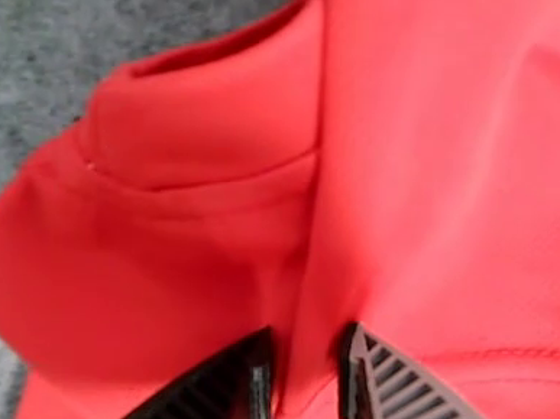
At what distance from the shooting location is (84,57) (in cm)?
12.7

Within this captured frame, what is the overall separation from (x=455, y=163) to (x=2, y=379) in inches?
4.00

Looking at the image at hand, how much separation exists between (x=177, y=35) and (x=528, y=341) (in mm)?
94

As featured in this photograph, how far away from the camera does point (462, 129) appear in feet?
0.423

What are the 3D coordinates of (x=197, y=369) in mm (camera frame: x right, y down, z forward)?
(-15, 29, 118)

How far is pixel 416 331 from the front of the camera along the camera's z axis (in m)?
0.134

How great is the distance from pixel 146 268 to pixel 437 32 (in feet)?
0.243

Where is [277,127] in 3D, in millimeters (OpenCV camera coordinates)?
(-1, -16, 129)

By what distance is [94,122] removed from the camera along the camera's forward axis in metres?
0.129

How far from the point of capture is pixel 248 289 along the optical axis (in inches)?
5.42

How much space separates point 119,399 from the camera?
5.41 inches

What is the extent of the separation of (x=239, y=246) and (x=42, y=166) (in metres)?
0.042

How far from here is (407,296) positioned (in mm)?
132

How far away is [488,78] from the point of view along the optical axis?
12.9 centimetres

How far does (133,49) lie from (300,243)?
0.163 ft

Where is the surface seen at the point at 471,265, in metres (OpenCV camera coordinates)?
(0.039, 0.011, 0.134)

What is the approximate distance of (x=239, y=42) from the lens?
12.8 centimetres
